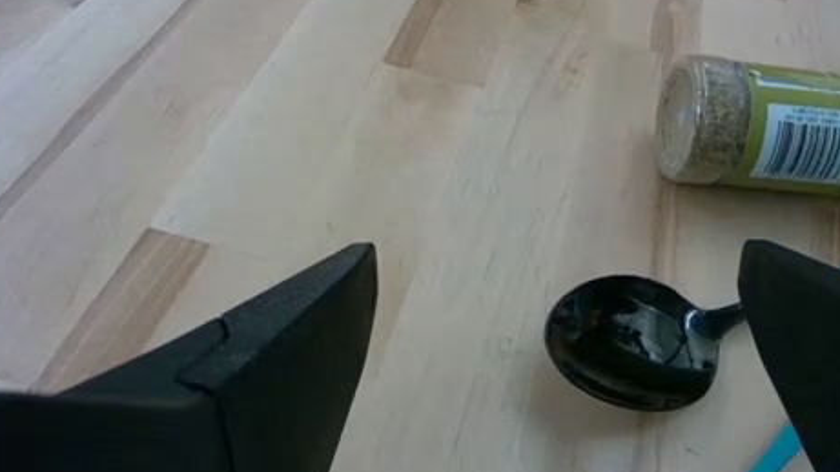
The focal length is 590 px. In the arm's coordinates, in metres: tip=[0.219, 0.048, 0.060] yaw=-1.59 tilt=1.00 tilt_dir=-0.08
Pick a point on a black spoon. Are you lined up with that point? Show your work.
Black spoon: at (633, 345)
Going straight down, the gripper lands at: (518, 389)
Gap right in the picture ≈ 0.028 m
Gap up in the picture ≈ 0.005 m
Picture right, in the arm's axes = (cos(yaw), sin(yaw)) = (cos(-1.59), sin(-1.59)) = (-0.019, -1.000)
Picture up, in the arm's axes = (-sin(yaw), cos(yaw)) = (1.000, -0.019)
Move = gap right × picture right + gap up × picture up = 0.028 × (-0.019, -1.000) + 0.005 × (1.000, -0.019) = (0.004, -0.028) m
New position = tip + move = (0.219, 0.048) + (0.004, -0.028) = (0.223, 0.020) m
Distance to move = √(0.004² + (-0.028)²) = 0.028 m
Lined up (within 0.02 m)? 0.028 ≥ 0.02, so no
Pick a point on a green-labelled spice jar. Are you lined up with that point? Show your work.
Green-labelled spice jar: at (811, 130)
Going straight down, the gripper lands at: (518, 389)
Gap right in the picture ≈ 0.093 m
Gap up in the picture ≈ 0.073 m
Picture right, in the arm's axes = (cos(yaw), sin(yaw)) = (cos(-1.59), sin(-1.59)) = (-0.019, -1.000)
Picture up, in the arm's axes = (-sin(yaw), cos(yaw)) = (1.000, -0.019)
Move = gap right × picture right + gap up × picture up = 0.093 × (-0.019, -1.000) + 0.073 × (1.000, -0.019) = (0.071, -0.094) m
New position = tip + move = (0.219, 0.048) + (0.071, -0.094) = (0.290, -0.046) m
Distance to move = √(0.071² + (-0.094)²) = 0.118 m
Lined up (within 0.02 m)? 0.118 ≥ 0.02, so no
